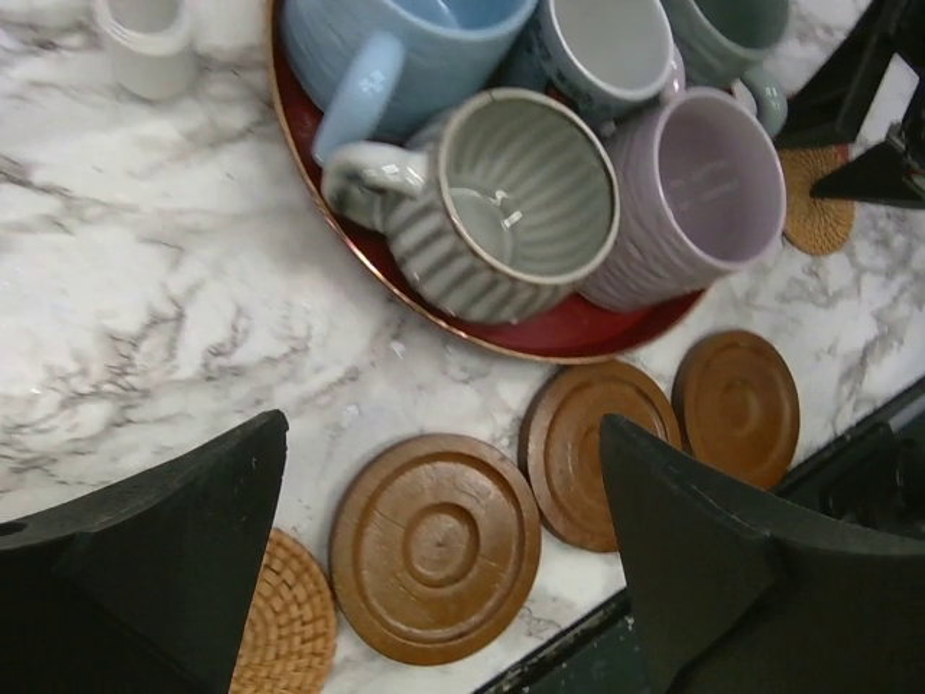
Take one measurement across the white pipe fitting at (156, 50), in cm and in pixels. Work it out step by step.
True size ≈ 3.2 cm
Edges: (106, 50), (194, 50)
Size in pixels = 194 − 106 = 88 px
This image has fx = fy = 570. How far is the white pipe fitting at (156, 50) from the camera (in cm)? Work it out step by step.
Distance from the camera = focal length × true size / size in pixels = 570 × 3.2 / 88 = 20.7 cm
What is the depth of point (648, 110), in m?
0.27
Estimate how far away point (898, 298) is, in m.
0.48
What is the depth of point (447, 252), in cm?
22.7
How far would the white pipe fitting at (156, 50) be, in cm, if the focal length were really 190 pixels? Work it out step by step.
Distance from the camera = focal length × true size / size in pixels = 190 × 3.2 / 88 = 6.9 cm
